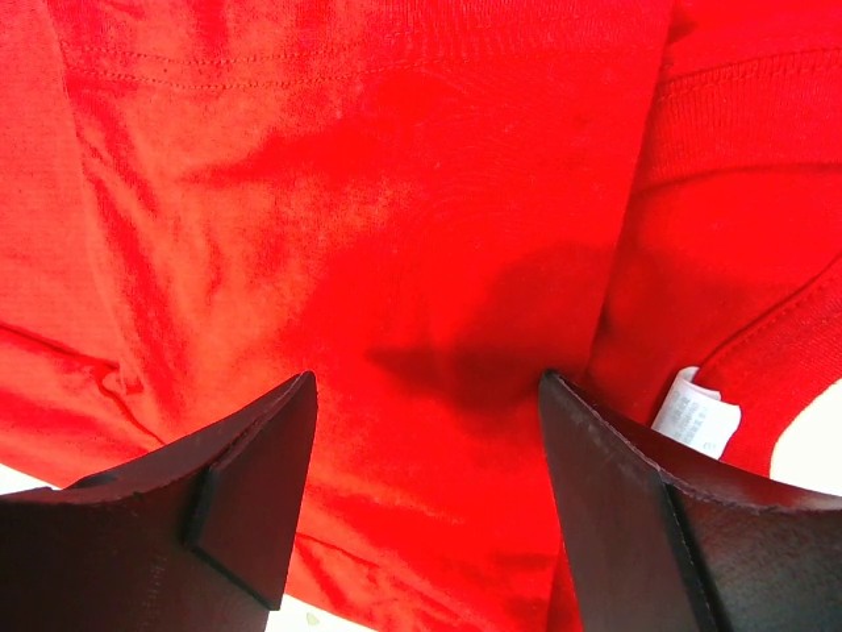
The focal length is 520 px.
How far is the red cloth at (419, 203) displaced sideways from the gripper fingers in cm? 0.2 centimetres left
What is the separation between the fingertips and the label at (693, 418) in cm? approximately 7.1 centimetres
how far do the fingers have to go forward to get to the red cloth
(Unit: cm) approximately 3.0 centimetres
